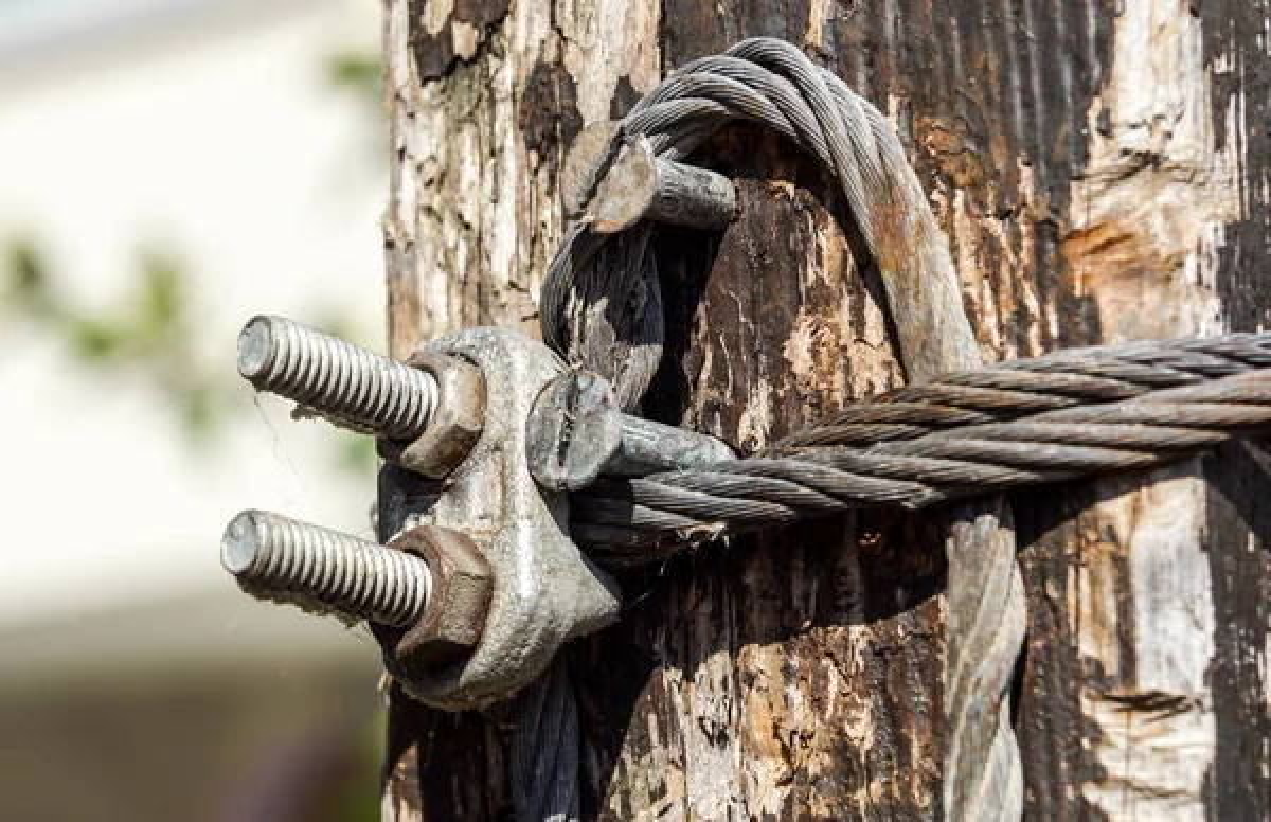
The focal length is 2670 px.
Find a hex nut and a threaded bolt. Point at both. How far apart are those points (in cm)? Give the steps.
Hex nut: at (443, 602), depth ≈ 37.0 cm
Threaded bolt: at (325, 570), depth ≈ 35.7 cm
Offset across the image ≈ 1.6 cm
Depth offset = 37.0 - 35.7 = 1.3 cm
Distance = √(offset across the image² + depth offset²) = √(1.6² + 1.3²) = 2.1 cm
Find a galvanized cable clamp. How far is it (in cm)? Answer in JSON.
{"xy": [469, 513], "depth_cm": 37.8}
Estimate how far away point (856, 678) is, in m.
0.360
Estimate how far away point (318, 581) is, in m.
0.357
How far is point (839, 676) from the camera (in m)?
0.362
